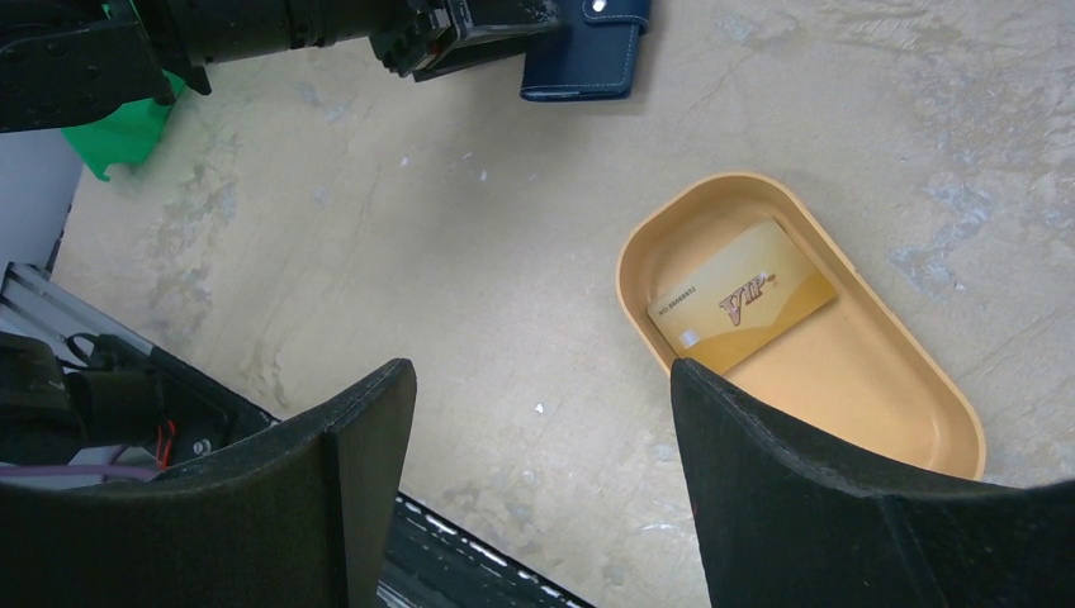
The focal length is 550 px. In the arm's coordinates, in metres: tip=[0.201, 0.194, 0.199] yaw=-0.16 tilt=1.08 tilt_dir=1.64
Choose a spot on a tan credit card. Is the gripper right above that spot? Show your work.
Tan credit card: pixel (756, 290)
Going straight down, the gripper lands at: (674, 380)
Gap right in the picture ≈ 0.048 m
Gap up in the picture ≈ 0.047 m
Picture right, in the arm's axes = (cos(yaw), sin(yaw)) = (cos(-0.16), sin(-0.16)) = (0.987, -0.159)
Picture up, in the arm's axes = (-sin(yaw), cos(yaw)) = (0.159, 0.987)
Move = gap right * picture right + gap up * picture up = 0.048 * (0.987, -0.159) + 0.047 * (0.159, 0.987) = (0.055, 0.039) m
Goal = tip + move = (0.201, 0.194) + (0.055, 0.039) = (0.256, 0.233) m
Distance to move = sqrt(0.055^2 + 0.039^2) = 0.067 m
Lined up (within 0.02 m)? 0.067 >= 0.02, so no
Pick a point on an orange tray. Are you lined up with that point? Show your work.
Orange tray: pixel (844, 373)
Going straight down, the gripper lands at: (674, 380)
Gap right in the picture ≈ 0.090 m
Gap up in the picture ≈ 0.002 m
Picture right, in the arm's axes = (cos(yaw), sin(yaw)) = (cos(-0.16), sin(-0.16)) = (0.987, -0.159)
Picture up, in the arm's axes = (-sin(yaw), cos(yaw)) = (0.159, 0.987)
Move = gap right * picture right + gap up * picture up = 0.090 * (0.987, -0.159) + 0.002 * (0.159, 0.987) = (0.089, -0.012) m
Goal = tip + move = (0.201, 0.194) + (0.089, -0.012) = (0.290, 0.182) m
Distance to move = sqrt(0.089^2 + (-0.012)^2) = 0.090 m
Lined up (within 0.02 m)? 0.090 >= 0.02, so no
